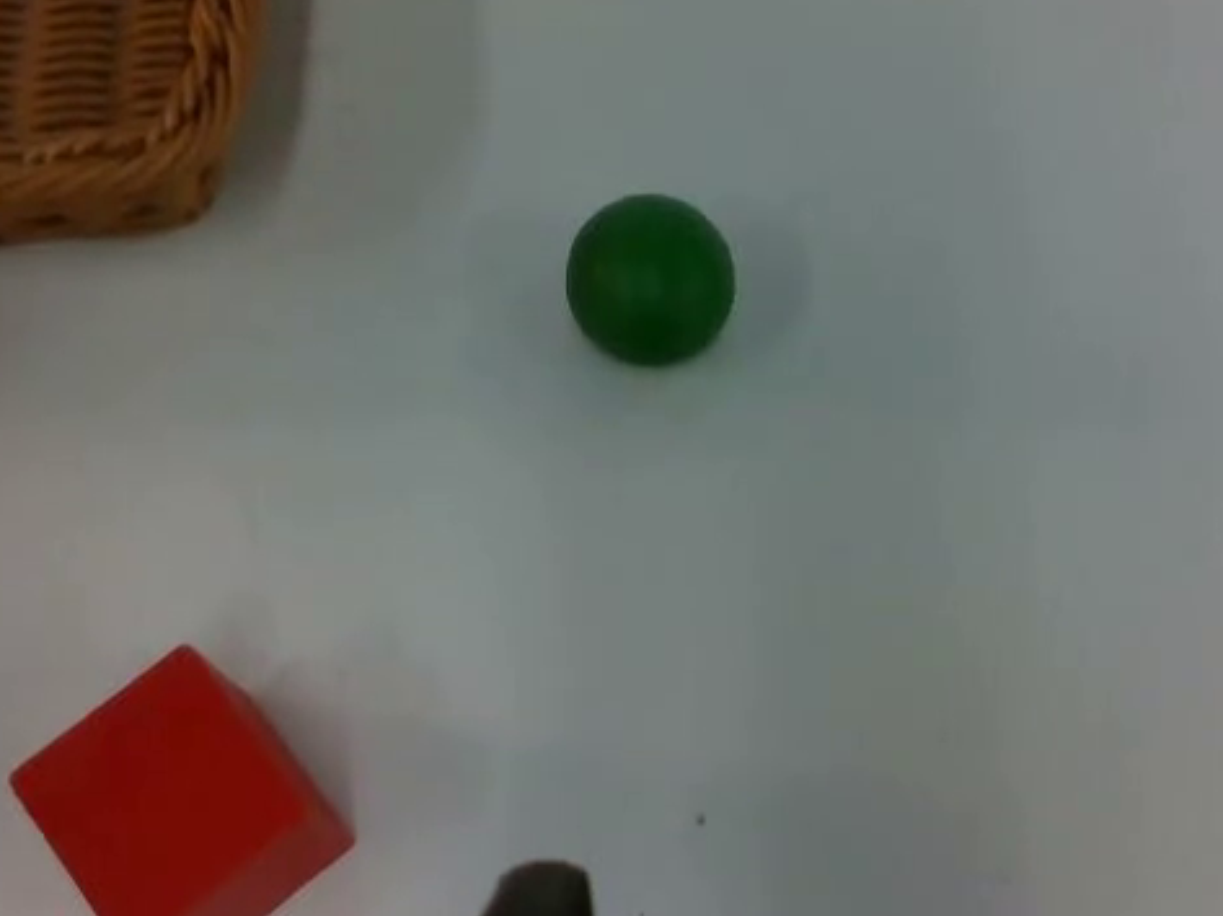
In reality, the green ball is four centimetres wide.
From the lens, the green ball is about forty centimetres away.
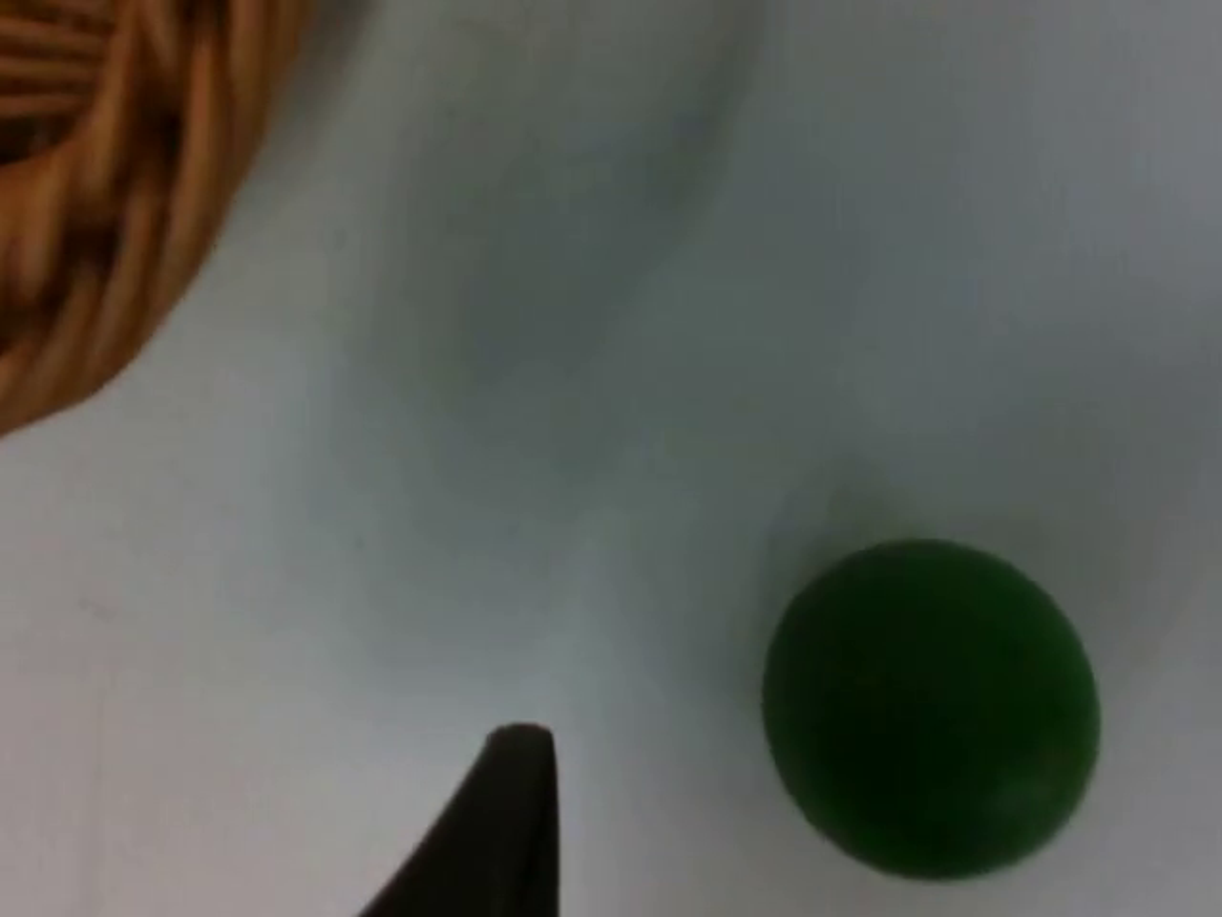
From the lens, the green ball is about fourteen centimetres away.
